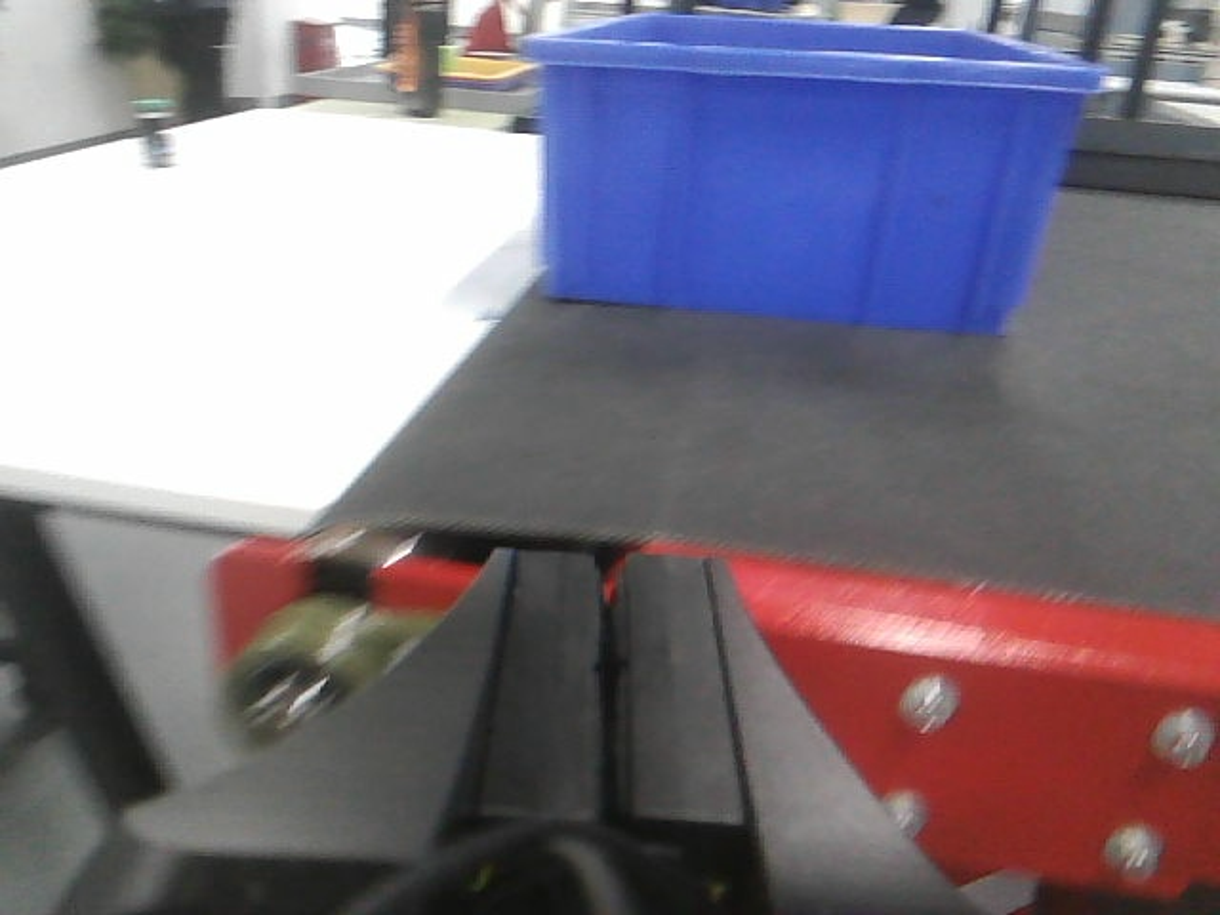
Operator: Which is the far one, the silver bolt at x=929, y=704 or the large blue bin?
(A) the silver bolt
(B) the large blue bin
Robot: (B) the large blue bin
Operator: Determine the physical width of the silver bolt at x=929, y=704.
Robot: 2.1 centimeters.
